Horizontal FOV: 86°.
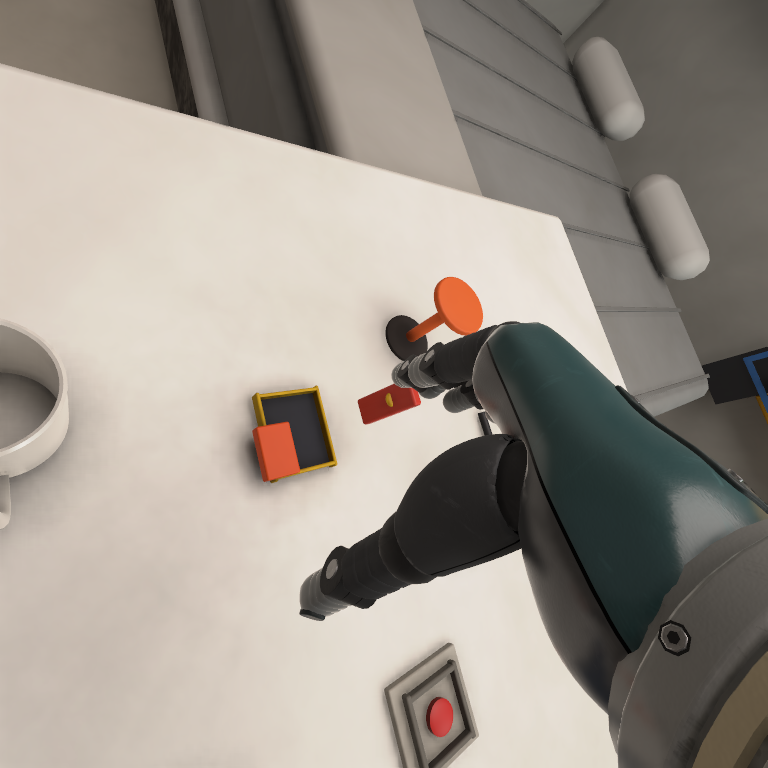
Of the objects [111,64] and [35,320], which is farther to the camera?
[111,64]

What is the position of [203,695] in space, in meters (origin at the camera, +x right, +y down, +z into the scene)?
(-0.145, 0.251, 0.328)

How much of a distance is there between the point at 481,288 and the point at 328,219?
0.302m

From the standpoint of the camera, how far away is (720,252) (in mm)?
2092

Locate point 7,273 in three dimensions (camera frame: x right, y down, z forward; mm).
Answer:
(-314, -92, 340)

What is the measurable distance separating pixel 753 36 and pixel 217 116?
2491mm

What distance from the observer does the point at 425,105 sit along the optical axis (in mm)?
924

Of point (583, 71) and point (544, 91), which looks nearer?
point (544, 91)

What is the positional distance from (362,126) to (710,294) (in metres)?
2.230

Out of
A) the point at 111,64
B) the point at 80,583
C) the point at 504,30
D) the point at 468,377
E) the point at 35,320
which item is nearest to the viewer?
the point at 468,377

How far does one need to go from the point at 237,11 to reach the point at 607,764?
1.692 meters

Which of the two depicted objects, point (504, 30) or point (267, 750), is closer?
point (267, 750)

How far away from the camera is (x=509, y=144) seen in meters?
1.257

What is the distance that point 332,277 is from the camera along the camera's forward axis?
0.537 metres

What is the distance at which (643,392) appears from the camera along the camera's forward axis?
126.1 cm

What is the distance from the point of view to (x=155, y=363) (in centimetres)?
38.3

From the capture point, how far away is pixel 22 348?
0.275m

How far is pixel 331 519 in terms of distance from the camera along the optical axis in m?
0.435

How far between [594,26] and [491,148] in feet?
7.041

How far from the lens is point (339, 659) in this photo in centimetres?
39.6

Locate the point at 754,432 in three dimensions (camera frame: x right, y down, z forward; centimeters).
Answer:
(187.6, 24.6, 206.3)

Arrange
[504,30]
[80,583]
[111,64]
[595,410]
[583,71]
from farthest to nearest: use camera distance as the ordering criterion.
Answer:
[583,71]
[504,30]
[111,64]
[80,583]
[595,410]

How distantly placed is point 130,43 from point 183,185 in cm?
147.6
